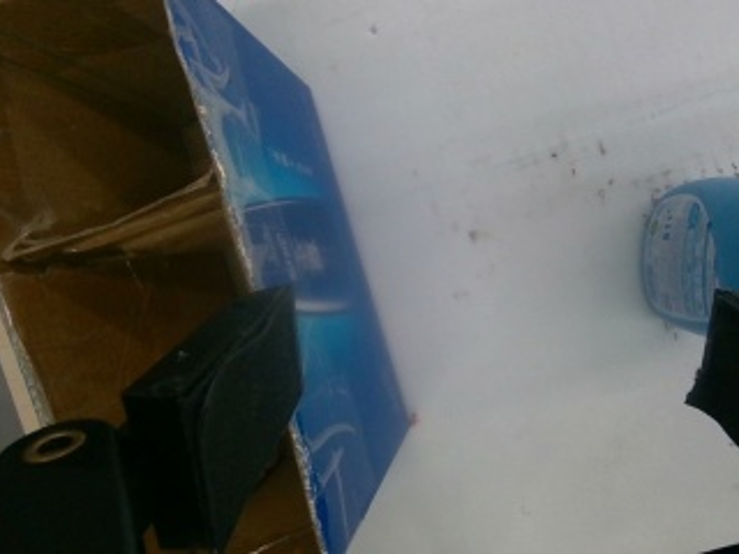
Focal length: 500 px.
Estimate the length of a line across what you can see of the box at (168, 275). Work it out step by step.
Physical size ≈ 17.7 cm
Endpoints: (6, 324), (347, 222)
Size in the image = √((347 - 6)² + (324 - 222)²) = 356 px
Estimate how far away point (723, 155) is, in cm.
32.8
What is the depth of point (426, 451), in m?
0.352
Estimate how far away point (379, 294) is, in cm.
34.8
